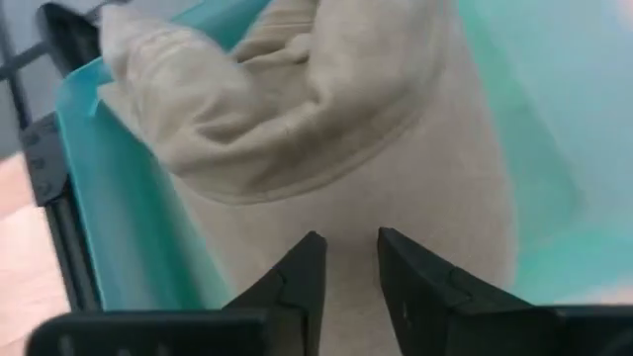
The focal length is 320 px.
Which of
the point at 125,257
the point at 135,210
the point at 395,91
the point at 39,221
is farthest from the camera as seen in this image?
the point at 39,221

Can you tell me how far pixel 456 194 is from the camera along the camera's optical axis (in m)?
0.127

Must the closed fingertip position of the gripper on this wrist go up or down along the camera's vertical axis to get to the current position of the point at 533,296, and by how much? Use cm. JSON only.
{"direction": "down", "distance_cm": 4.4}

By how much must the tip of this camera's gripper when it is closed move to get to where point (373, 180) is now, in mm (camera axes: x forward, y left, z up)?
(13, -11, 19)

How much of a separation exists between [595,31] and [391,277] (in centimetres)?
20.7

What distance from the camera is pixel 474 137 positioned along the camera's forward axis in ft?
0.436

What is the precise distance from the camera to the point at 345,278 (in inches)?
4.90

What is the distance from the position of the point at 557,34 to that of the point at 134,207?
10.99 inches

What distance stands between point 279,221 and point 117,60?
98mm

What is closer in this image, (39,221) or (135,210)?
(135,210)

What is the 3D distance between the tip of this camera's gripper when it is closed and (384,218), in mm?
21

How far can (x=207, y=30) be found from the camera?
7.05 inches

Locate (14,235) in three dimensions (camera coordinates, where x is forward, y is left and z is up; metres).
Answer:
(0.248, 0.238, -0.042)

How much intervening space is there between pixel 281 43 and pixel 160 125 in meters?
0.060

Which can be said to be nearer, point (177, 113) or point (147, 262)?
point (177, 113)

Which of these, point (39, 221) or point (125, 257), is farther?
point (39, 221)

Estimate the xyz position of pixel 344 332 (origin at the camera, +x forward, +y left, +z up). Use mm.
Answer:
(125, -10, -59)

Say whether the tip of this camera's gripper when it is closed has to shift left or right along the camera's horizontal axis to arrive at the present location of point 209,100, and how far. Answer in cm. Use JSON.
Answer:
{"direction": "left", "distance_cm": 5.1}

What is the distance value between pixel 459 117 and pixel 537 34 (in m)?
0.116

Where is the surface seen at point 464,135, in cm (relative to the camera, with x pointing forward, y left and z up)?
(13.1, -6.0, 1.9)

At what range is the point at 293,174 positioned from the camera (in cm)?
12.0

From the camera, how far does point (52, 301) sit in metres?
0.234

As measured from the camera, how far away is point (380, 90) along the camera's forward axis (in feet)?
0.376

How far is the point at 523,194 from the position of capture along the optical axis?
182mm

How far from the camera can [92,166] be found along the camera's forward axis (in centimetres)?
18.5

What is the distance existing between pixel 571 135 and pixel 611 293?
87mm

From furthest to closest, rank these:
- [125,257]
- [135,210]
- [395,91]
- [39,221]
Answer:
[39,221] > [135,210] > [125,257] > [395,91]
